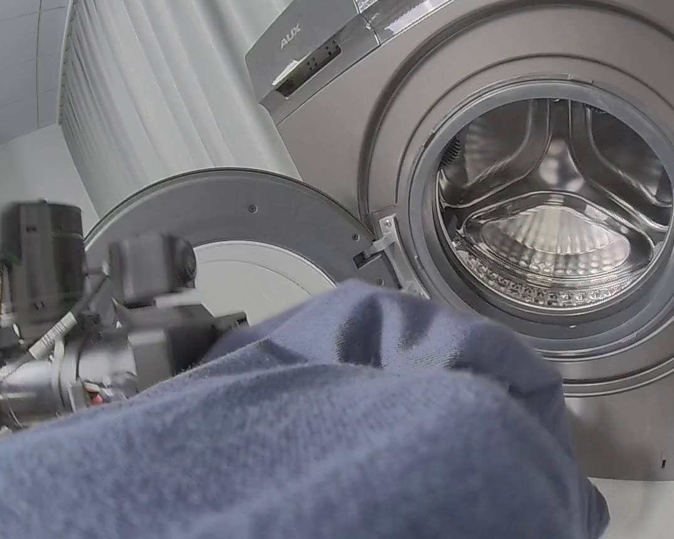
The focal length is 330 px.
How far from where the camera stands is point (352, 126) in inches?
14.75

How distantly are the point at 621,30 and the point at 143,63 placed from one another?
2.015m

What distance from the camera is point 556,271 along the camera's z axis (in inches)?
21.88

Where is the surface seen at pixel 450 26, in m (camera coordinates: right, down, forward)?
(0.103, -0.226, 0.248)

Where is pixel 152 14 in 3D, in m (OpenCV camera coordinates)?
(-0.922, -1.229, 1.211)

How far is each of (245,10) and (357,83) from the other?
976 mm

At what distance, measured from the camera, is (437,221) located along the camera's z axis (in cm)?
42.6

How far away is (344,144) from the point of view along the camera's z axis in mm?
396

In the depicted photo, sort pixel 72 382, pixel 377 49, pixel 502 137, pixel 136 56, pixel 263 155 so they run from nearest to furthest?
1. pixel 72 382
2. pixel 377 49
3. pixel 502 137
4. pixel 263 155
5. pixel 136 56

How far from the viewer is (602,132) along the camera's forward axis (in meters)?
0.410

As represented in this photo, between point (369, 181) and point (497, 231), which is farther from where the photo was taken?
point (497, 231)

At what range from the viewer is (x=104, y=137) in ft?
7.241

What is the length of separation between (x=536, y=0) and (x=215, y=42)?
1.273 meters

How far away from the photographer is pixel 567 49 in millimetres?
205

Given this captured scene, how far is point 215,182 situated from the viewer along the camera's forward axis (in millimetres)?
344

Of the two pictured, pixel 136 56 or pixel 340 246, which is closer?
pixel 340 246

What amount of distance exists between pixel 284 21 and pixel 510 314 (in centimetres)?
50.3

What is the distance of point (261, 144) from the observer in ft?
3.874

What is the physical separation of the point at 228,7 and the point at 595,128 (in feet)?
4.040

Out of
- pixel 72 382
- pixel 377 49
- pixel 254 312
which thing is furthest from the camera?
pixel 254 312

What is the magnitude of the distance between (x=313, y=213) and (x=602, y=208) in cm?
50.3

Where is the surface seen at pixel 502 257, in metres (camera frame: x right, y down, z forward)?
(0.347, -0.025, 0.635)
